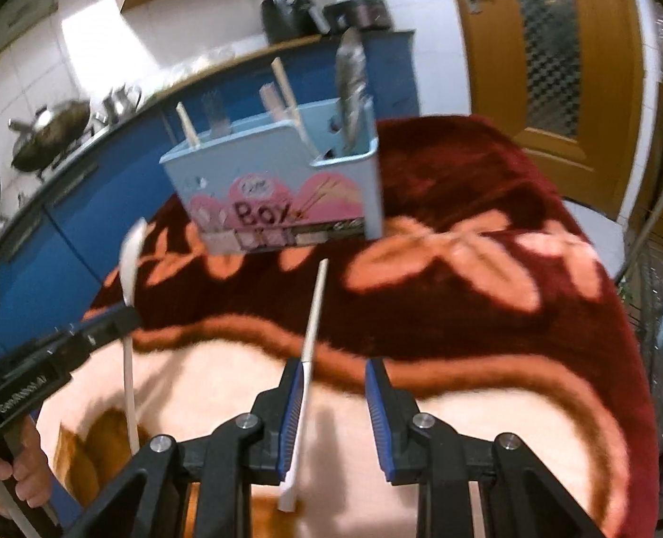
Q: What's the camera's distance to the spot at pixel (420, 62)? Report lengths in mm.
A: about 1163 mm
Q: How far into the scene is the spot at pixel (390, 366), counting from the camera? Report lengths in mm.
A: about 155 mm
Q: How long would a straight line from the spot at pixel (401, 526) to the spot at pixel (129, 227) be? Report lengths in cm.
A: about 79.8 cm
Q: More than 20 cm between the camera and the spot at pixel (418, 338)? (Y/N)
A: N
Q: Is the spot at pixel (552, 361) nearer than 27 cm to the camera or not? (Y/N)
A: Y
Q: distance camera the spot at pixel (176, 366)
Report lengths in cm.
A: about 19.3 cm
